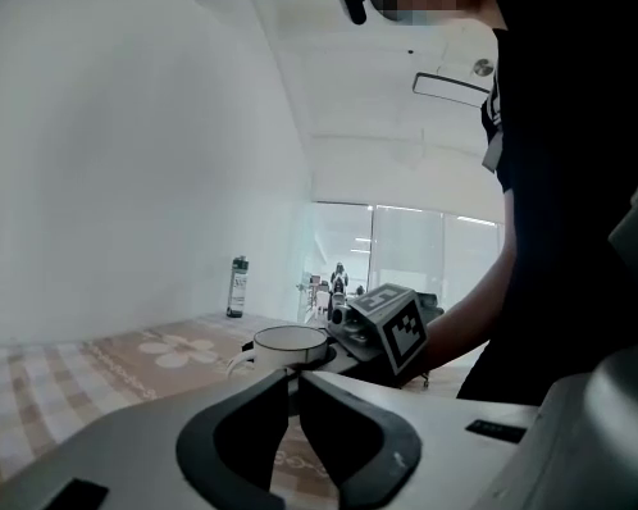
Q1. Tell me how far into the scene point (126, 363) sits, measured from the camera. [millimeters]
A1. 212 mm

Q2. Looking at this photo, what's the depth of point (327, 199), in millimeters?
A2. 2764 mm

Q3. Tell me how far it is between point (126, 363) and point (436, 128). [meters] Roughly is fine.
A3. 3.77 m

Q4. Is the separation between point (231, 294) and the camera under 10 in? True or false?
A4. false

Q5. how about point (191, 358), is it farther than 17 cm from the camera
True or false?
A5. true

